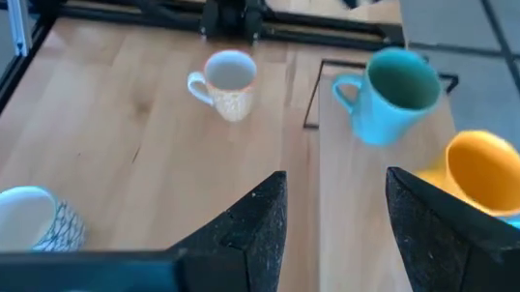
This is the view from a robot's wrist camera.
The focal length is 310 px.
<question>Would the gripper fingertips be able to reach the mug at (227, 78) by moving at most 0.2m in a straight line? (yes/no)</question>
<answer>No</answer>
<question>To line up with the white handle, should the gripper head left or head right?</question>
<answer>Left</answer>
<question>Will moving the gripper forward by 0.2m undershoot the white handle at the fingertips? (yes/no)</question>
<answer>Yes</answer>
